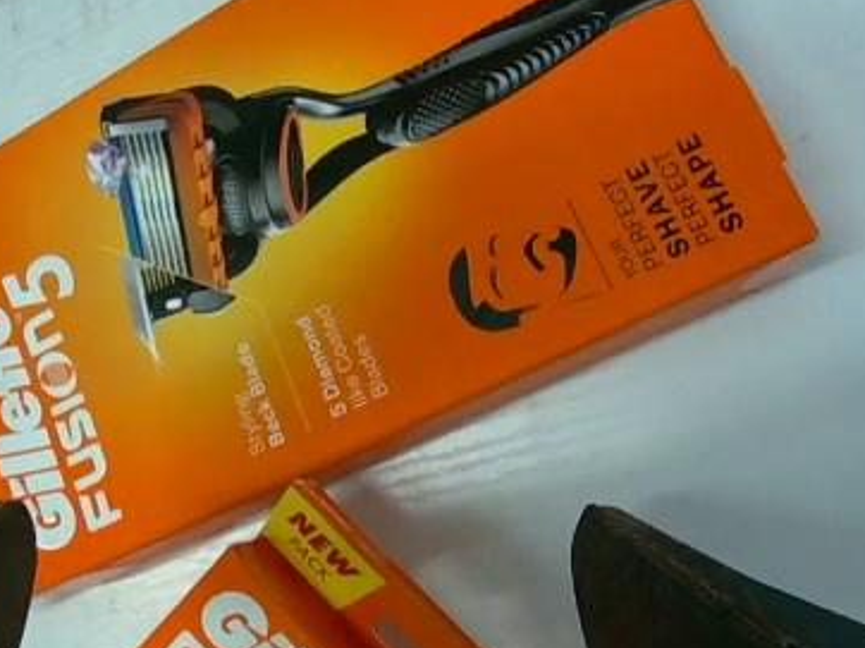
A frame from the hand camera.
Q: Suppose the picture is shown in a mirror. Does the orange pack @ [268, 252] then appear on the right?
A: yes
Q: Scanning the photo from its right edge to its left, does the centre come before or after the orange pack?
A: before
